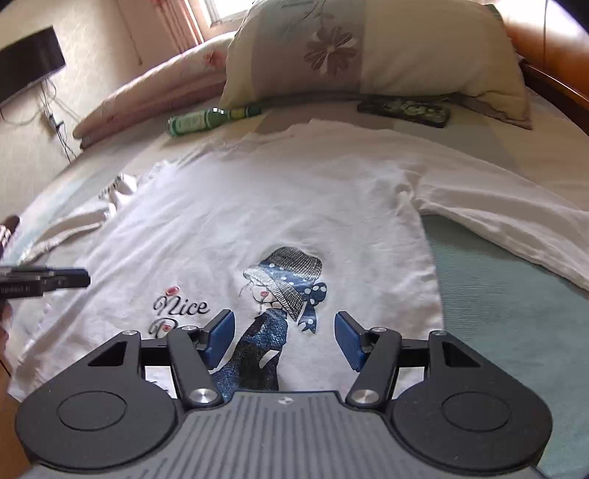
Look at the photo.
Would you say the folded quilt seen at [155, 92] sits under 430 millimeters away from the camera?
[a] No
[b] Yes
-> a
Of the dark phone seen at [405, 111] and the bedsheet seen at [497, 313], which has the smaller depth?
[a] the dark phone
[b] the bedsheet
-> b
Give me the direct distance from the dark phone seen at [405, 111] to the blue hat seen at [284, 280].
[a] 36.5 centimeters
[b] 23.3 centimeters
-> a
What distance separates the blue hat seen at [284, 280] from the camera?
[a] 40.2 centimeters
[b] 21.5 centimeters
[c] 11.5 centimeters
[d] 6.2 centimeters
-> b
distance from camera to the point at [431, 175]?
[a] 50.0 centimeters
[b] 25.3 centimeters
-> b
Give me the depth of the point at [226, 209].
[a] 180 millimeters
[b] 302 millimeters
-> b
